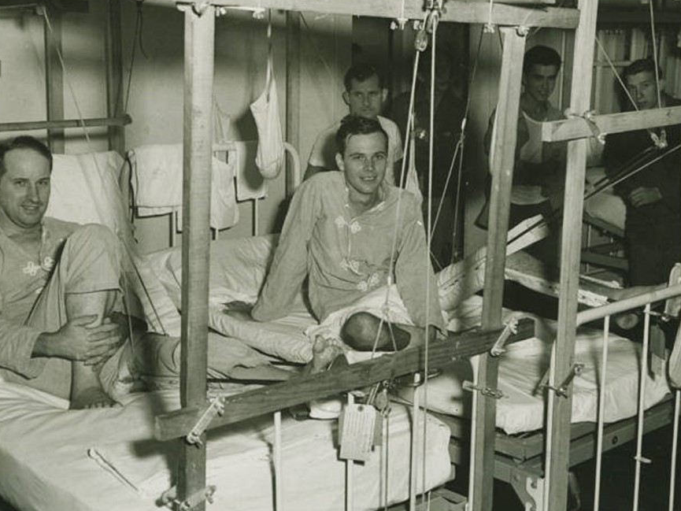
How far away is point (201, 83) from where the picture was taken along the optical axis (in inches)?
73.9

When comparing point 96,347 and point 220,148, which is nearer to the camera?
point 96,347

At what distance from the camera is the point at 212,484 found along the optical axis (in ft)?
7.61

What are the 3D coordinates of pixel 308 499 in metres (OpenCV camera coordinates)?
(-0.09, 0.65, 2.53)

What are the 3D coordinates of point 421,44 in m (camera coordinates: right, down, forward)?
(0.19, -0.50, 2.22)

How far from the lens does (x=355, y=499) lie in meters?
2.61

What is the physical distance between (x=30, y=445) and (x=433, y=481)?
3.80ft

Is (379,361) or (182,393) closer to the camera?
(182,393)

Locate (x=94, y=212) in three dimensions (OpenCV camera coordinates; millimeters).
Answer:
(-1100, -190, 4209)

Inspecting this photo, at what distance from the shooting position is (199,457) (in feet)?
6.79

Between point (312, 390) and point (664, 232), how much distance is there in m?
3.16

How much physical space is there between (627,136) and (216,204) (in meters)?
2.54

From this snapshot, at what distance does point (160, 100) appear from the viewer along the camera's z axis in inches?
200

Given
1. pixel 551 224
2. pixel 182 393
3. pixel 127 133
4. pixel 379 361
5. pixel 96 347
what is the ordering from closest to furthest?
pixel 182 393 → pixel 379 361 → pixel 96 347 → pixel 551 224 → pixel 127 133

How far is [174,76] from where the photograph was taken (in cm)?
511

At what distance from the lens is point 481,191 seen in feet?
19.0

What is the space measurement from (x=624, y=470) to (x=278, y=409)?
2.73 meters

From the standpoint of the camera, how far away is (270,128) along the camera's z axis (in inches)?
160

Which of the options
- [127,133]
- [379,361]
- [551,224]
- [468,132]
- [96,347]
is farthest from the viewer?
[468,132]

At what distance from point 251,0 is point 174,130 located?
3.31 meters

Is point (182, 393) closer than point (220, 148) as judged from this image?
Yes

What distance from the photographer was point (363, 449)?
2.35m

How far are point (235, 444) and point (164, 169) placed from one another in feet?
7.62
